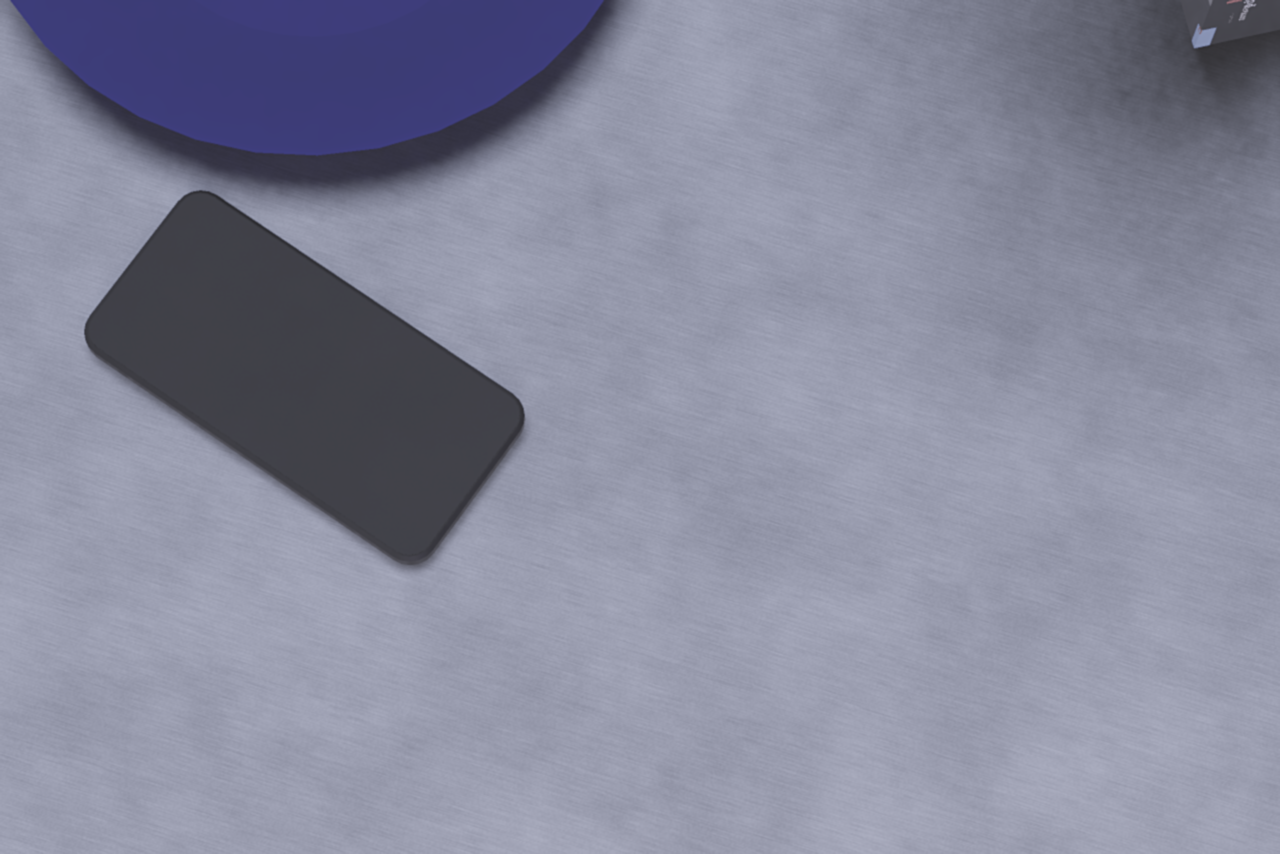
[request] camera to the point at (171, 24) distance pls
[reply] About 1.44m.
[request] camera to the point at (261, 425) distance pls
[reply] About 1.40m.
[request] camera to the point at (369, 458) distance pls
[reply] About 1.40m.
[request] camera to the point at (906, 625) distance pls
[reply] About 1.39m.
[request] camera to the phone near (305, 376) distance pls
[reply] About 1.40m.
